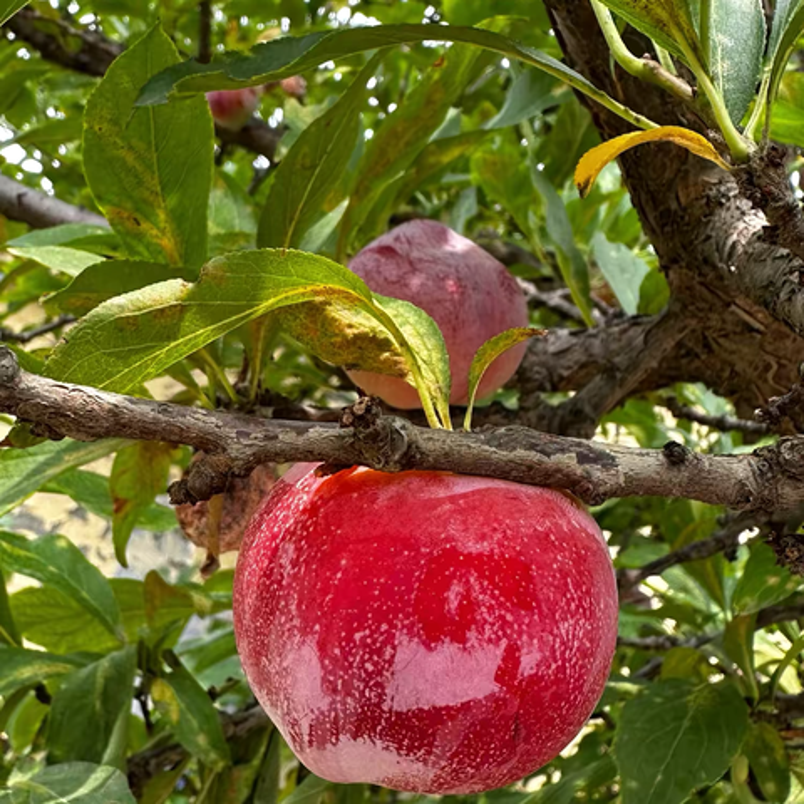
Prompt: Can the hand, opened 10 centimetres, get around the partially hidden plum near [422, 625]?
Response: yes

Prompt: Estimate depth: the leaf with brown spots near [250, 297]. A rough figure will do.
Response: 0.22 metres

